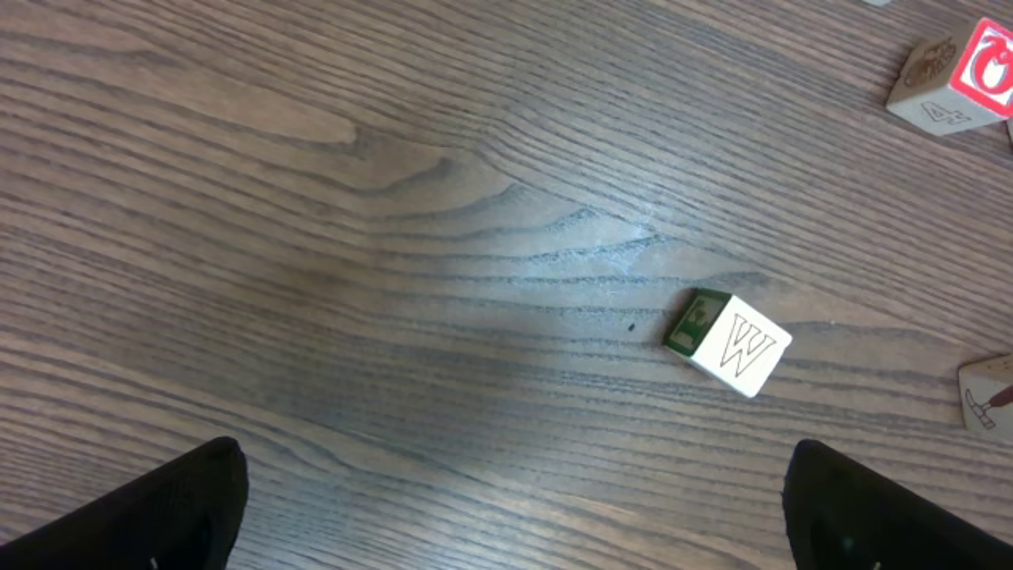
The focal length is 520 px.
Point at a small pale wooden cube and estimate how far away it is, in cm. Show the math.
Location: (730, 341)
Opposite edges: (708, 372), (750, 306)
Apparent span = sqrt((750 - 708)^2 + (372 - 306)^2) = 78 px
Actual span: about 3.0 cm
Distance from the camera = focal length * actual span / apparent span = 520 * 3.0 / 78 = 20.0 cm
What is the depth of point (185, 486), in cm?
8.0
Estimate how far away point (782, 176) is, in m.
0.225
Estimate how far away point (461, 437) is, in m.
0.219
